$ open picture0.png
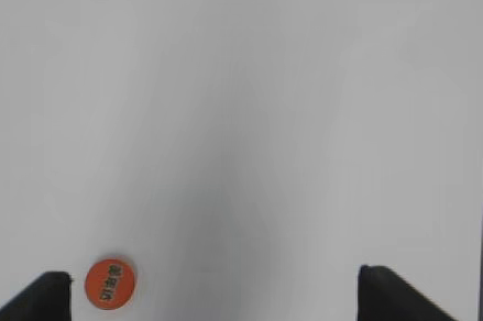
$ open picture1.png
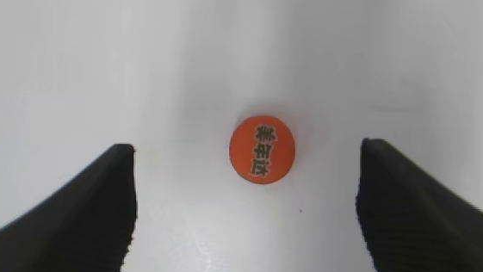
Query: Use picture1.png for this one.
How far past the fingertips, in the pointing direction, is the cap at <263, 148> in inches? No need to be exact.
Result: 2 inches forward.
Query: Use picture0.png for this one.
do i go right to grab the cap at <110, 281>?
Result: Nope
